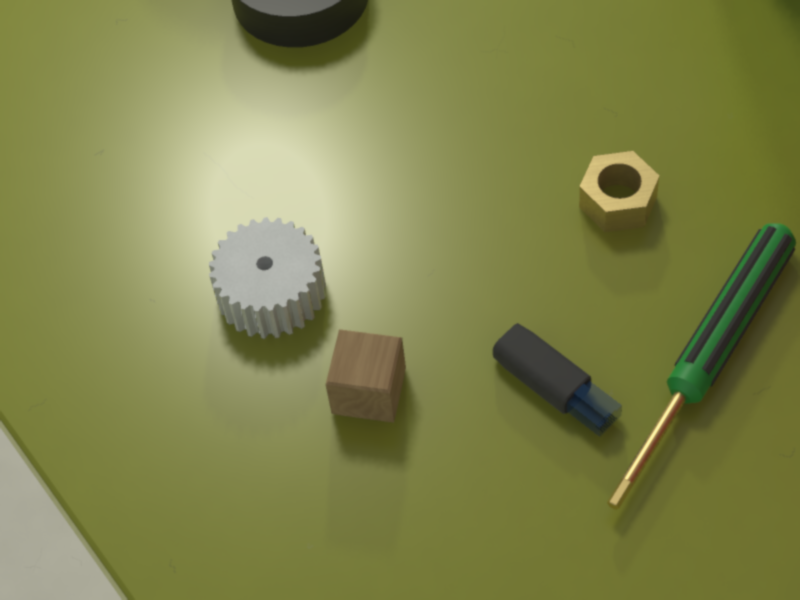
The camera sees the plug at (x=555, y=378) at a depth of 594 mm.
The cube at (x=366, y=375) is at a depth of 587 mm.
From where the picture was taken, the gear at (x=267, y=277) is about 616 mm away.
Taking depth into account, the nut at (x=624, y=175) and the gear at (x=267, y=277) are 140 mm apart.
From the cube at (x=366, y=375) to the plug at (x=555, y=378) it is 65 mm.
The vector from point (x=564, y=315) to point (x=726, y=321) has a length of 59 mm.
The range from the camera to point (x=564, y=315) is 621 mm.
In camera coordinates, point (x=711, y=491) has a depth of 580 mm.
